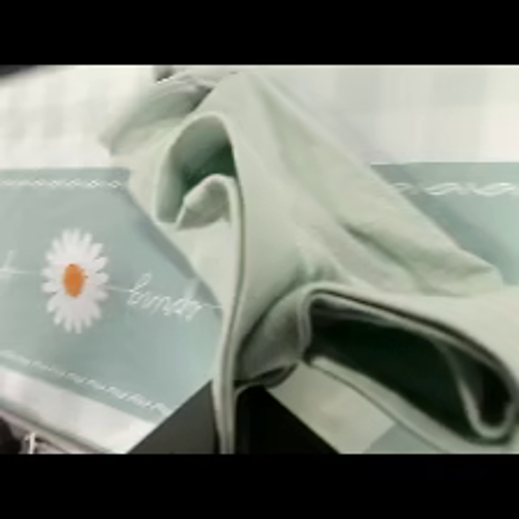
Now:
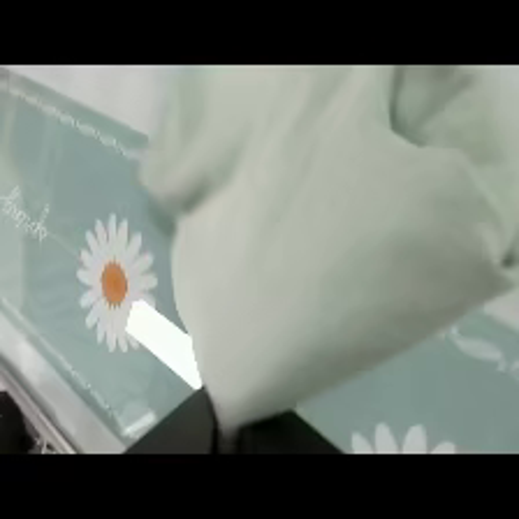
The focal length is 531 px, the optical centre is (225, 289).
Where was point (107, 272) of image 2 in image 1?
[67, 273]
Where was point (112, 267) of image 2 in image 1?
[70, 268]
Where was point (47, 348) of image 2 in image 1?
[22, 366]
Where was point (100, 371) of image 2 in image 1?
[72, 355]
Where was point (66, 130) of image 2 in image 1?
[21, 188]
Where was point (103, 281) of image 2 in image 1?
[64, 282]
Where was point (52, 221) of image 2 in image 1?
[16, 260]
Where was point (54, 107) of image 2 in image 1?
[10, 177]
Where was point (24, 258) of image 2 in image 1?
out of view
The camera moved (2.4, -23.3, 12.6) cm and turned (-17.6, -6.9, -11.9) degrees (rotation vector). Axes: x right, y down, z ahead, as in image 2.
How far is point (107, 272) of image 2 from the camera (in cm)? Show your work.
Same point in image 1: (67, 273)
Lens distortion: small
With the camera's turn undone = (67, 273) rotated by (17.6, 6.9, 11.9) degrees = (151, 79)
Disparity in y = 79 - 272 = -193 px
Pixels from centre = 79 - 289 = -210 px
Depth = (focal length × move down - pixels from centre × move ahead) / disparity = (531 × (-23.3) - (-210) × 12.6) / (-193) = (-12372.3 - (-2646)) / (-193) = -9726.3 / (-193) = 50.4 cm
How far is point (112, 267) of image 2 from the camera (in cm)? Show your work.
Same point in image 1: (70, 268)
Lens distortion: small
With the camera's turn undone = (70, 268) rotated by (17.6, 6.9, 11.9) degrees = (154, 74)
Disparity in y = 74 - 267 = -193 px
Pixels from centre = 74 - 289 = -215 px
Depth = (focal length × move down - pixels from centre × move ahead) / disparity = (531 × (-23.3) - (-215) × 12.6) / (-193) = (-12372.3 - (-2709)) / (-193) = -9663.3 / (-193) = 50.1 cm
